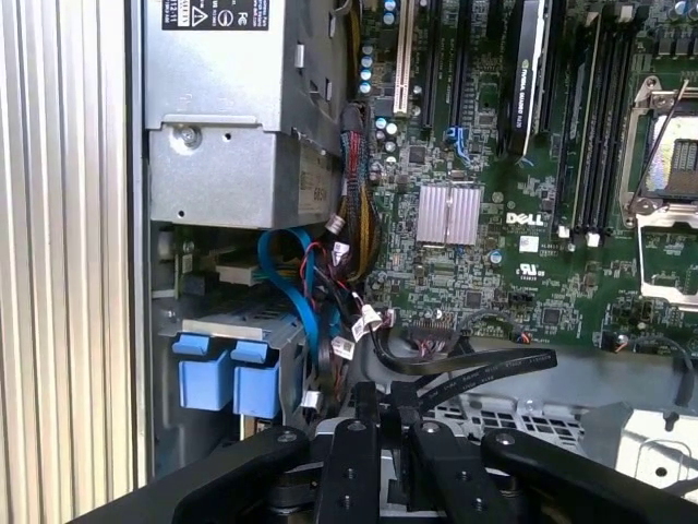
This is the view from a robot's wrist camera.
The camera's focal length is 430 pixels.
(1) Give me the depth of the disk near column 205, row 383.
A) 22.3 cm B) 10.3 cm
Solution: A
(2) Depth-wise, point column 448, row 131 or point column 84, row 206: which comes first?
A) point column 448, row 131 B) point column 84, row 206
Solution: A
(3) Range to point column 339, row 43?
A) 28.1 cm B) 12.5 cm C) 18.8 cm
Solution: A
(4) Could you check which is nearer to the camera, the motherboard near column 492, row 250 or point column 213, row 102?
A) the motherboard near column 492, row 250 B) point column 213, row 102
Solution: B
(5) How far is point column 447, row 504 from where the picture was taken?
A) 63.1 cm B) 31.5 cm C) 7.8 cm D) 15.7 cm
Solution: C
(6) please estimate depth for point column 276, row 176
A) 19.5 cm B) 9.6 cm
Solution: A
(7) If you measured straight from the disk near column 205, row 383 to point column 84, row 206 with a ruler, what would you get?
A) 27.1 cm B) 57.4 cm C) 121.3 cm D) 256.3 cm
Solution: A
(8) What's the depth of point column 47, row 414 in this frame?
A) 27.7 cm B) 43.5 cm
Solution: B
